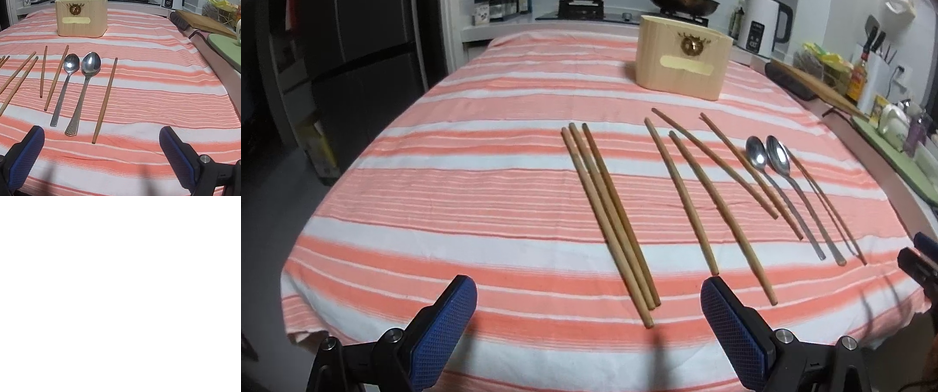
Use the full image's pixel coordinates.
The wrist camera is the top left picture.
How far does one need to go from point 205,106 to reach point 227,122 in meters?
0.049

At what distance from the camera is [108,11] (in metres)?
0.689

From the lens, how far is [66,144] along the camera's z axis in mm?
167

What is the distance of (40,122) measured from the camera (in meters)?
0.186

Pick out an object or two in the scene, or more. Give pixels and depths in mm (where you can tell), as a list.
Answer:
- beige holder box (81, 19): 390 mm
- single chopstick (105, 99): 233 mm
- cutting board (203, 19)

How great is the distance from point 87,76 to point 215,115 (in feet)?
0.775

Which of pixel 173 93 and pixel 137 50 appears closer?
pixel 173 93

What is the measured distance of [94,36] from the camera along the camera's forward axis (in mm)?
426

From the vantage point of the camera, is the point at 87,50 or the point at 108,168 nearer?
the point at 108,168

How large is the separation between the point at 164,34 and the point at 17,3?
3.140 feet

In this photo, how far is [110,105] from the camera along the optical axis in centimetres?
22.4

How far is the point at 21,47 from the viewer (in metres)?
0.359

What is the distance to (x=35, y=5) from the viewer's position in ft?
2.457

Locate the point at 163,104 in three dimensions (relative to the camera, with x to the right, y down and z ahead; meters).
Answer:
(0.066, 0.011, 0.231)

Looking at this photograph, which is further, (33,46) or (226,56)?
(33,46)

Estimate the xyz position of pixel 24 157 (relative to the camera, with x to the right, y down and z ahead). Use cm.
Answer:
(-5.2, 3.5, 6.9)

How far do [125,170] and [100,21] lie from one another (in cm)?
39.8

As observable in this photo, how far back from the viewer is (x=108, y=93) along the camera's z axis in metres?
0.244
